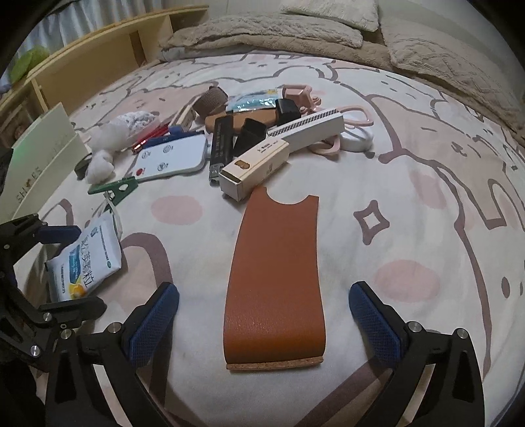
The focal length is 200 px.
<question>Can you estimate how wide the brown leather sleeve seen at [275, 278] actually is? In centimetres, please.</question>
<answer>4.6</answer>
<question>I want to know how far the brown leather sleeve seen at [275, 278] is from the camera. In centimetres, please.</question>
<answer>9.8</answer>
